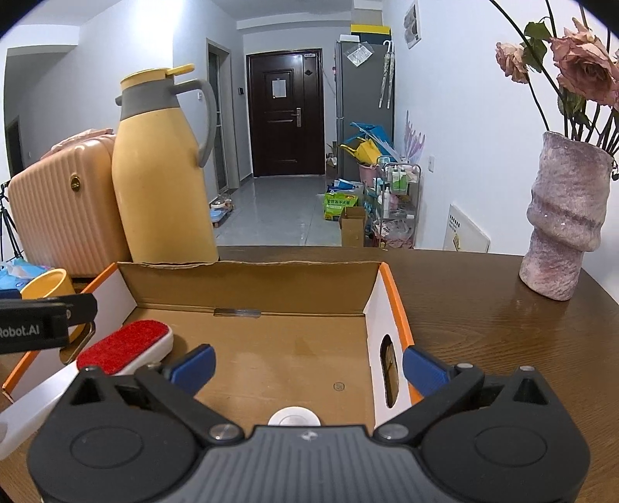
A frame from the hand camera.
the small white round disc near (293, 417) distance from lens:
0.20 m
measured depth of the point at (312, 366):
0.26 m
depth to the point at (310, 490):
0.04 m
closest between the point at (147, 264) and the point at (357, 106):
the point at (147, 264)
